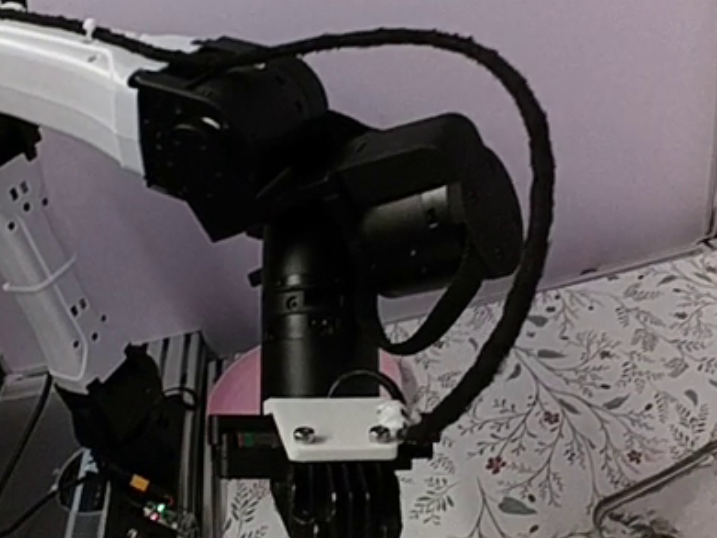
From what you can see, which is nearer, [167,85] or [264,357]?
[167,85]

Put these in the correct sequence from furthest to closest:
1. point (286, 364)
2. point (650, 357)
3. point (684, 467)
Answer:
point (650, 357) > point (684, 467) > point (286, 364)

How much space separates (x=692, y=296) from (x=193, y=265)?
1.945 feet

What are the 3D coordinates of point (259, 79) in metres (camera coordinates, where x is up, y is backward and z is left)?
(0.083, -0.264, 0.044)

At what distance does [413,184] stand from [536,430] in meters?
0.388

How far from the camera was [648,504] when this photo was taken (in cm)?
45.6

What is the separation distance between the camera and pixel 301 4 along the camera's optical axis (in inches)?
22.99

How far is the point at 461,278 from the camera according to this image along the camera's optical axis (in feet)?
0.799

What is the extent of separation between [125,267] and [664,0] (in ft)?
2.359

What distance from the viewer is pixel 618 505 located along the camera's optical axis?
0.463 metres

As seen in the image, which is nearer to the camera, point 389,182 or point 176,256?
point 389,182

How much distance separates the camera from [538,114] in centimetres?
18.2

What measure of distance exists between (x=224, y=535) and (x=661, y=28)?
719 millimetres

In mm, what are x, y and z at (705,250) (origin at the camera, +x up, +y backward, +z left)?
(24, -742, -459)

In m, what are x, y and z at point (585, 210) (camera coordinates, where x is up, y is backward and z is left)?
(0.075, -0.764, -0.291)

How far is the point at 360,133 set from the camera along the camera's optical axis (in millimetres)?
307

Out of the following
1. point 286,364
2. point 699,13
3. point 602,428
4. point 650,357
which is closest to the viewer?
point 286,364

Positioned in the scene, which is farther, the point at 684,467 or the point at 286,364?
the point at 684,467

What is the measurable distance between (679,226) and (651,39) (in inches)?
11.01

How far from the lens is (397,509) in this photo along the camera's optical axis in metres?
0.187

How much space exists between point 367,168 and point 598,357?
46.2 cm

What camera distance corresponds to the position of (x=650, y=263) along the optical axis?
732mm

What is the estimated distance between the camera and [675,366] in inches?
22.83
